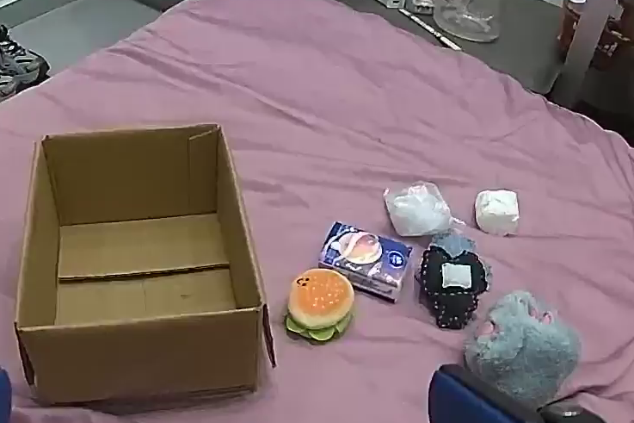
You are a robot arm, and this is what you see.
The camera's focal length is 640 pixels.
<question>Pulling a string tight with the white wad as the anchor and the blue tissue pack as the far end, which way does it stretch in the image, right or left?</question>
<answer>left</answer>
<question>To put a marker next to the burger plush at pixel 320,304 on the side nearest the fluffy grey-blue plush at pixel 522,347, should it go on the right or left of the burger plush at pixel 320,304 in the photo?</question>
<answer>right</answer>
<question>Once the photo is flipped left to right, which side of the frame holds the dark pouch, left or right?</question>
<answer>left</answer>
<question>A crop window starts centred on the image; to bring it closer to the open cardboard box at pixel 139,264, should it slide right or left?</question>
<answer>left</answer>
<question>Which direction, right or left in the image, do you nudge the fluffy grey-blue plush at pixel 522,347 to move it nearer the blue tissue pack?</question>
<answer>left</answer>
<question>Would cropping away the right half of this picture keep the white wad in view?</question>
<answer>no</answer>
